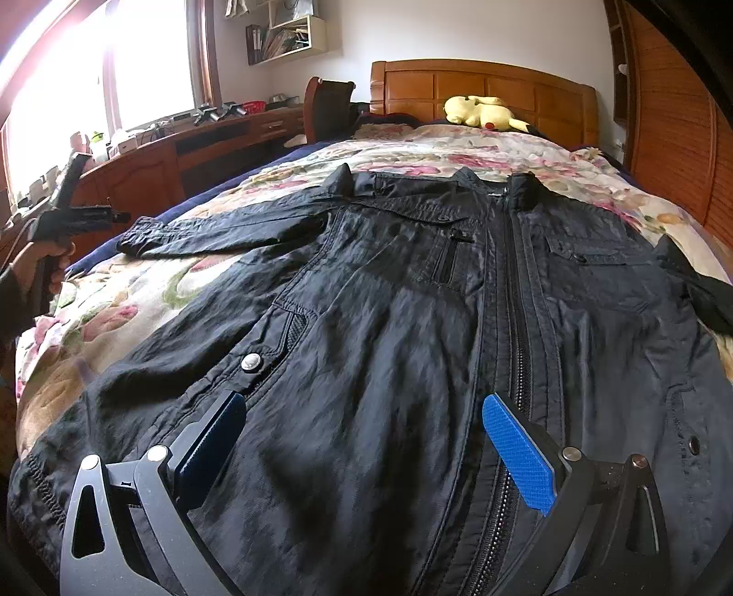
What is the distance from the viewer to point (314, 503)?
10.2cm

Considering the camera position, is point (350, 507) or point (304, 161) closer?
point (350, 507)

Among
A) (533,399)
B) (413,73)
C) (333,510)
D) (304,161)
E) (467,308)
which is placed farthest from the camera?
(413,73)

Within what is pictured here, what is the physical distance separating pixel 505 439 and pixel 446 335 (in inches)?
3.88

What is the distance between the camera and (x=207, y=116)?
115.1cm

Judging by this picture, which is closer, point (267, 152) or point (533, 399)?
point (533, 399)

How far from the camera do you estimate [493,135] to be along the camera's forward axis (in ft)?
3.658

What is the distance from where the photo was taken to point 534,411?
0.439 feet

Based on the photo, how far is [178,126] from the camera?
1071 mm

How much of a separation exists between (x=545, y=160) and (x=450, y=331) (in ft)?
3.784

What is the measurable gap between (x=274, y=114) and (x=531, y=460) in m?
1.957

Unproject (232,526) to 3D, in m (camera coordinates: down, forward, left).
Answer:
(0.092, 0.088, 0.061)

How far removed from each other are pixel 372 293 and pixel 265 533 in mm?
172

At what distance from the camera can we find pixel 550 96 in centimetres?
104.6

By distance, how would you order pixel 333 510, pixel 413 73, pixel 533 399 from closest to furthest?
pixel 333 510 → pixel 533 399 → pixel 413 73

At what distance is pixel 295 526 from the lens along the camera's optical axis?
0.302 feet

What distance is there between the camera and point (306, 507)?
0.328 feet

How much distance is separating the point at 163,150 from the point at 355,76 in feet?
4.512

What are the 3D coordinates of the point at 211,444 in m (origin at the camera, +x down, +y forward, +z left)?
(0.042, 0.075, 0.051)

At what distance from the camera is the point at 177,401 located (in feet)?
0.465

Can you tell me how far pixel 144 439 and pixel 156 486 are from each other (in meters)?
0.110

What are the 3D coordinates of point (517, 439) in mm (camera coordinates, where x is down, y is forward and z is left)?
(42, 80, -48)

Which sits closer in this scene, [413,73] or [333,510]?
[333,510]
